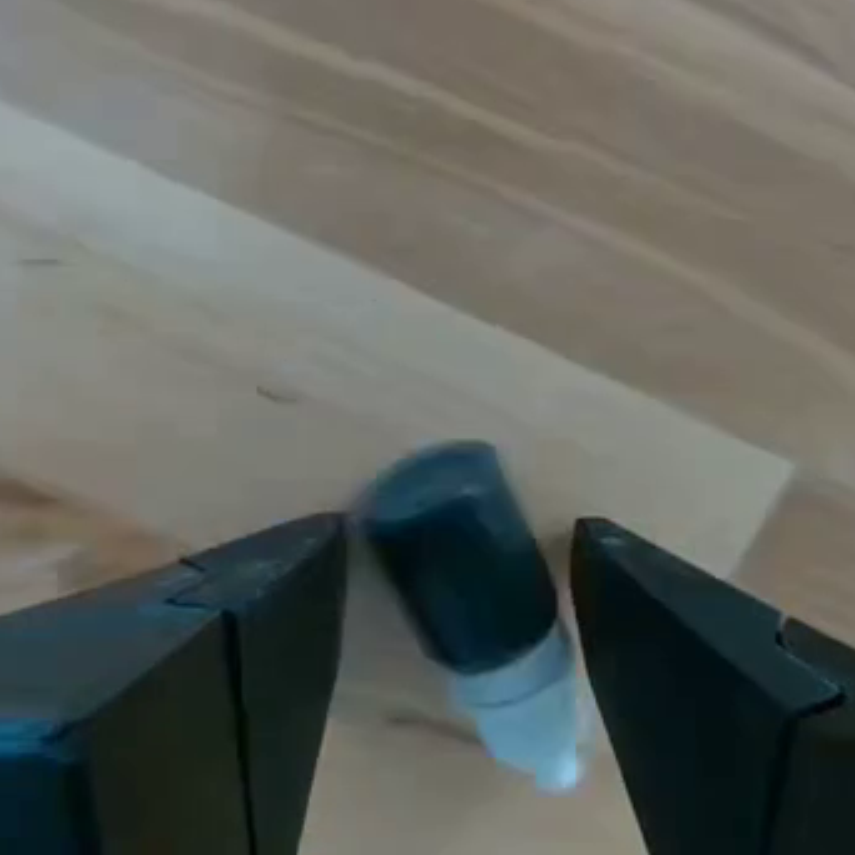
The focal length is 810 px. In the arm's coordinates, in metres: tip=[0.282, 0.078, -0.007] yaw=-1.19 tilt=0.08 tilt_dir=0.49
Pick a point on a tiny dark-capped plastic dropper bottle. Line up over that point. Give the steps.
Tiny dark-capped plastic dropper bottle: at (472, 604)
Spot straight below the gripper: (468, 550)
Offset right in the picture: about 0.001 m
Offset up in the picture: about -0.008 m
Picture right, in the arm's axes = (cos(yaw), sin(yaw)) = (cos(-1.19), sin(-1.19)) = (0.372, -0.928)
Picture up, in the arm's axes = (-sin(yaw), cos(yaw)) = (0.928, 0.372)
Move = offset right * picture right + offset up * picture up = 0.001 * (0.372, -0.928) + (-0.008) * (0.928, 0.372) = (-0.007, -0.004) m
Target = tip + move = (0.282, 0.078) + (-0.007, -0.004) = (0.275, 0.074) m
Distance to move = sqrt((-0.007)^2 + (-0.004)^2) = 0.008 m
Lined up before moving (within 0.02 m)? 0.008 < 0.02, so yes
